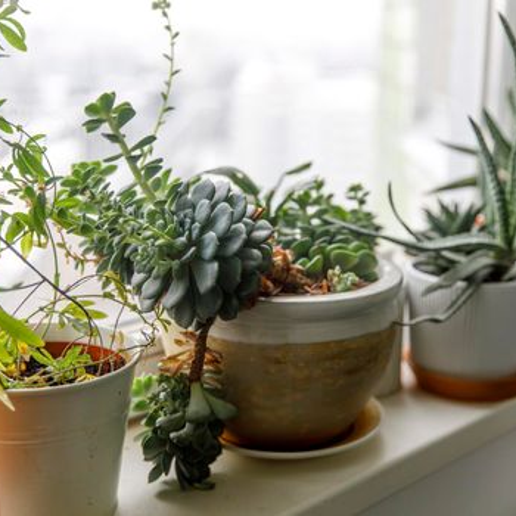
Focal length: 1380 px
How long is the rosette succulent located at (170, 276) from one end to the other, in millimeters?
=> Best guess, 301 mm.
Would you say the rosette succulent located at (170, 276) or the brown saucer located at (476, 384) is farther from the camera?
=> It would be the brown saucer.
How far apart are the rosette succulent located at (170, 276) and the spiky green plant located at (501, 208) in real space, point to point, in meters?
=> They're about 0.355 m apart.
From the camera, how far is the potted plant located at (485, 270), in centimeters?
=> Maybe 125.8 cm.
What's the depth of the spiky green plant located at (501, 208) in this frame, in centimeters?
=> It's about 125.7 cm away.
